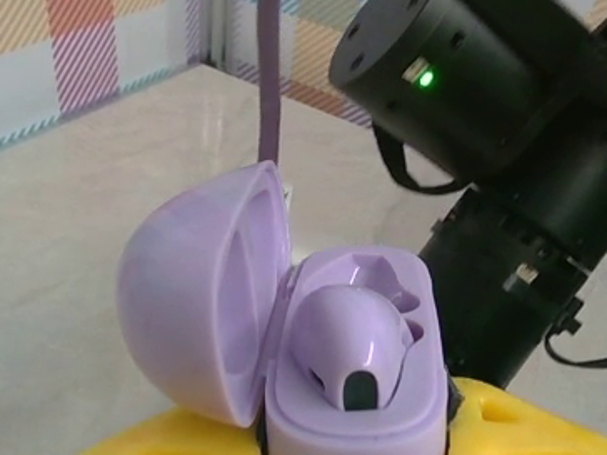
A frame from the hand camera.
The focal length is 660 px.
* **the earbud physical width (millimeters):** 13
